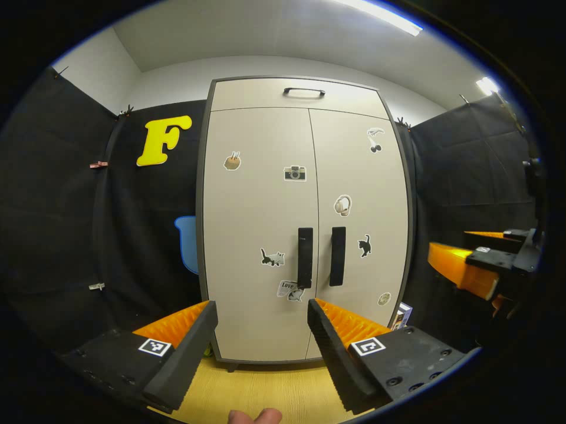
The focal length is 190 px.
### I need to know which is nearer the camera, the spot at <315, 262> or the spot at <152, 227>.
The spot at <315, 262>

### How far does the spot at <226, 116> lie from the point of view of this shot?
414 mm

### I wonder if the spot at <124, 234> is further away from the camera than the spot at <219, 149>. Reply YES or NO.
YES

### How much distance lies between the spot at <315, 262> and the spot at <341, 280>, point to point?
75 mm

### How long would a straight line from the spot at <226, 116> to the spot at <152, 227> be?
662 mm

